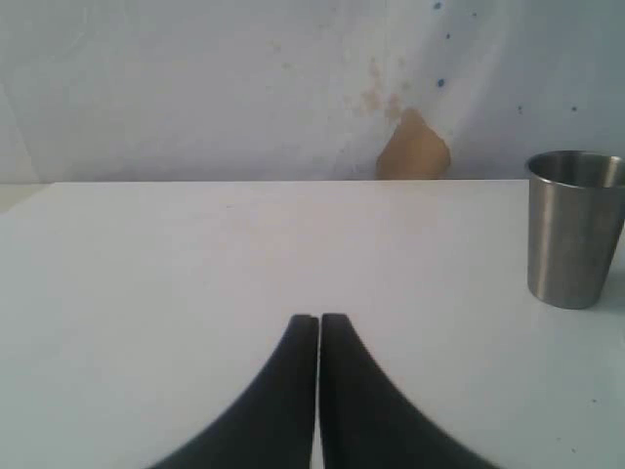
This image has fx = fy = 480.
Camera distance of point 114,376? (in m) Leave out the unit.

0.379

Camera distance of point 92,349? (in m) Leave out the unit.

0.410

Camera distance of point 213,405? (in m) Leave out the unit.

0.348

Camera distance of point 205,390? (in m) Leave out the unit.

0.362

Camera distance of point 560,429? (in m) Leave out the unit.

0.318

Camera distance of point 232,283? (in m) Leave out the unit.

0.489

